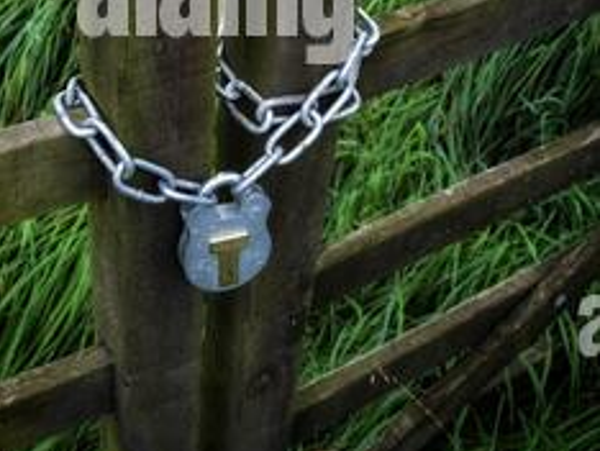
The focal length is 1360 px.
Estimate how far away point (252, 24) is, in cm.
94.3
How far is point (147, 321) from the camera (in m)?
1.04
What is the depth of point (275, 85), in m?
0.95
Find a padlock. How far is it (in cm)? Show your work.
Position in the image: (226, 242)
Edge pixels: (193, 283), (265, 193)
Apparent span = √((265 - 193)² + (283 - 193)²) = 115 px
Real span ≈ 8.1 cm
Depth = focal length · real span / apparent span = 1360 · 8.1 / 115 = 95.8 cm
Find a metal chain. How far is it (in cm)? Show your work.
Position in the image: (244, 108)
Edge pixels: (98, 160), (357, 93)
Apparent span = √((357 - 98)² + (160 - 93)²) = 268 px
Real span ≈ 18.4 cm
Depth = focal length · real span / apparent span = 1360 · 18.4 / 268 = 93.4 cm
